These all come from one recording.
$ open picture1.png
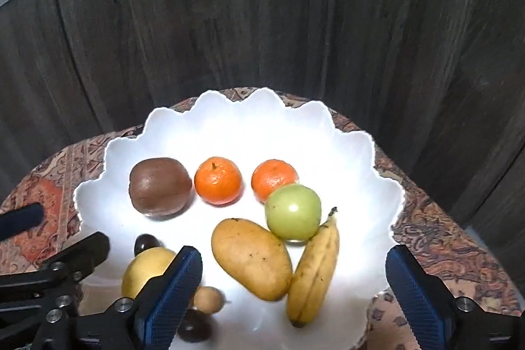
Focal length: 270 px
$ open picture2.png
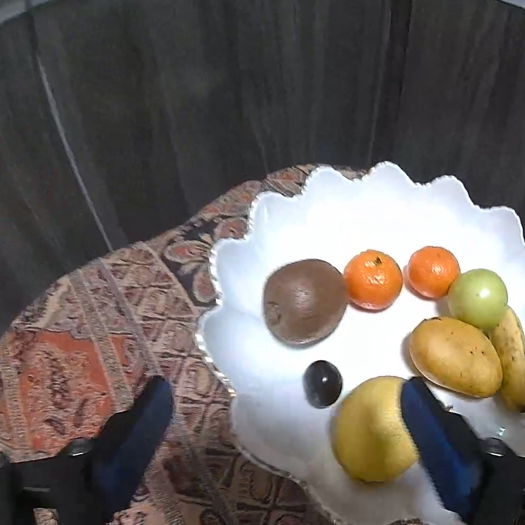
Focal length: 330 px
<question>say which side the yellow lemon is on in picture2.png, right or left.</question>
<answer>right</answer>
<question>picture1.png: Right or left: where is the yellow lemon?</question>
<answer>left</answer>
